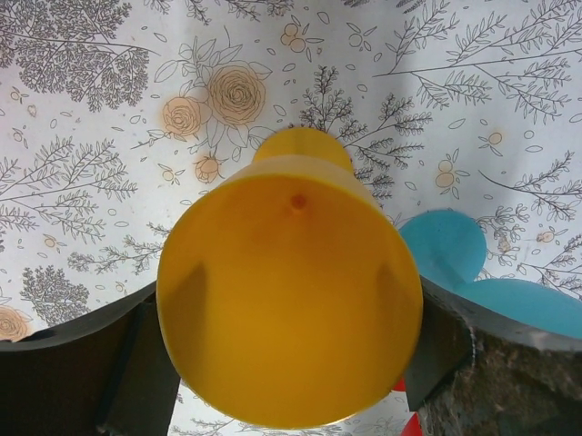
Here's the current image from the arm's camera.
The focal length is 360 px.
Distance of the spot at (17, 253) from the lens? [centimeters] around 28.6 centimeters
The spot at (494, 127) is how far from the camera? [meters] around 0.240 meters
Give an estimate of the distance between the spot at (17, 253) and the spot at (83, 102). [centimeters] around 14.1 centimeters
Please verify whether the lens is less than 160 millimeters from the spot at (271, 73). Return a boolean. false
